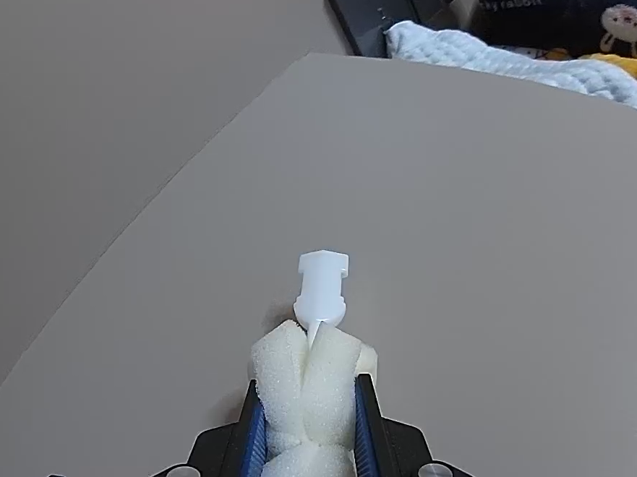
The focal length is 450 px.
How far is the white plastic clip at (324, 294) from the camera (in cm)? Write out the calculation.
True size ~ 1.5 cm
Opposite edges: (300, 293), (343, 296)
Size in the image = sqrt((343 - 300)**2 + (296 - 293)**2) = 43 px
Distance from the camera = focal length * true size / size in the image = 450 * 1.5 / 43 = 15.7 cm
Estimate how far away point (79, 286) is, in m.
0.28
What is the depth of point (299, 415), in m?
0.11
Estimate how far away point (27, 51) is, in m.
0.20
